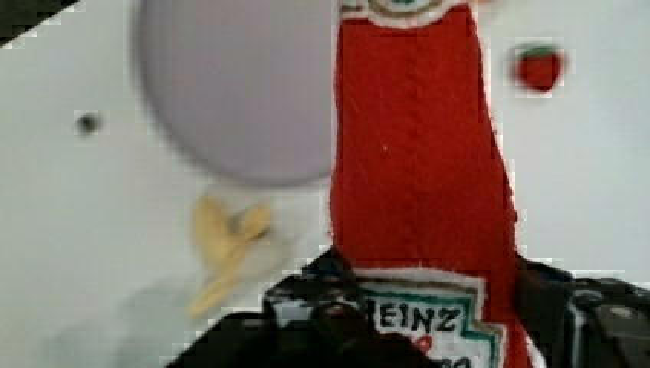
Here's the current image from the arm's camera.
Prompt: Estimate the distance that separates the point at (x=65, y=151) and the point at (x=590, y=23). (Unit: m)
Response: 0.523 m

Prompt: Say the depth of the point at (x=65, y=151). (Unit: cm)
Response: 45.1 cm

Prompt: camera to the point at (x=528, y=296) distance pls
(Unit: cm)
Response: 14.3 cm

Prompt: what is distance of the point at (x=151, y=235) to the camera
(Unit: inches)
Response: 17.4 in

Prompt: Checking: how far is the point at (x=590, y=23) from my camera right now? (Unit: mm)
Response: 463 mm

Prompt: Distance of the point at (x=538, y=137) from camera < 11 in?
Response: no

